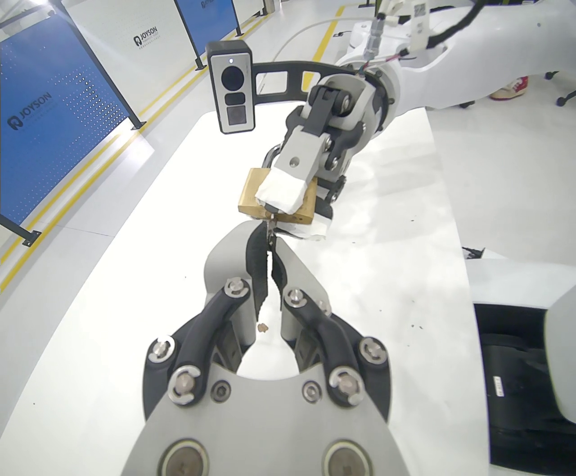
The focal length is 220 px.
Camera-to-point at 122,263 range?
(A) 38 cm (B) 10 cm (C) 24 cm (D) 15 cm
(A) 38 cm
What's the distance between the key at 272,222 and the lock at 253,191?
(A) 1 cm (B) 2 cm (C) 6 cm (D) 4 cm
(B) 2 cm
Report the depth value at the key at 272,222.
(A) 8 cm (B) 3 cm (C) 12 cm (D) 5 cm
(C) 12 cm
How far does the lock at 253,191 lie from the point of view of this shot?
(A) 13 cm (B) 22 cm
(A) 13 cm
